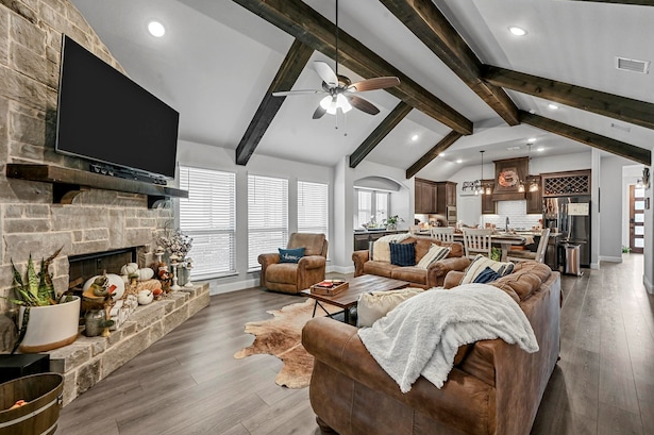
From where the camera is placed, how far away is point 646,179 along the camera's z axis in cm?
537

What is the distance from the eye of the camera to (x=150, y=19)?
9.95 ft

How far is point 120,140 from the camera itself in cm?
294

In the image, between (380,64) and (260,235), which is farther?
(260,235)

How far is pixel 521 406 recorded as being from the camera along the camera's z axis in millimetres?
1552

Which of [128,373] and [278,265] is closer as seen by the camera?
[128,373]

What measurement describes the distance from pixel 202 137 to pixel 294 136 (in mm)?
1566

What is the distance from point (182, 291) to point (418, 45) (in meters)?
4.37

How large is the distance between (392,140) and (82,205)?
5757mm

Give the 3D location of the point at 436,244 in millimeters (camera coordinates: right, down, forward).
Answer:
(1891, 459, 5174)

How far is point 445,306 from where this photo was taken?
1348mm

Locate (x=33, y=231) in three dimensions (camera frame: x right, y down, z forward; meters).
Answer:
(-2.34, 0.11, 2.38)

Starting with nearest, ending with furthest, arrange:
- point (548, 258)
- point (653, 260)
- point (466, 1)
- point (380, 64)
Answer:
point (466, 1) < point (380, 64) < point (653, 260) < point (548, 258)

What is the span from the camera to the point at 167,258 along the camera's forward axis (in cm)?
425

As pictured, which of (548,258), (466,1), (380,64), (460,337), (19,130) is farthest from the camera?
(548,258)

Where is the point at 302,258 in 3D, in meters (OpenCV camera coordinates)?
(-0.41, 0.69, 4.98)

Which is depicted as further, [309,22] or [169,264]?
[169,264]

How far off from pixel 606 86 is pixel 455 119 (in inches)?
113

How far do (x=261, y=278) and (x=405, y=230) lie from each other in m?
4.76

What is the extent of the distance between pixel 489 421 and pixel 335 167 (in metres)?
6.19

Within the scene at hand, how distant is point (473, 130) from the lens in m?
7.16

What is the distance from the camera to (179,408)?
6.86 ft

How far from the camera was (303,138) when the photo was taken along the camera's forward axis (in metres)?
5.65
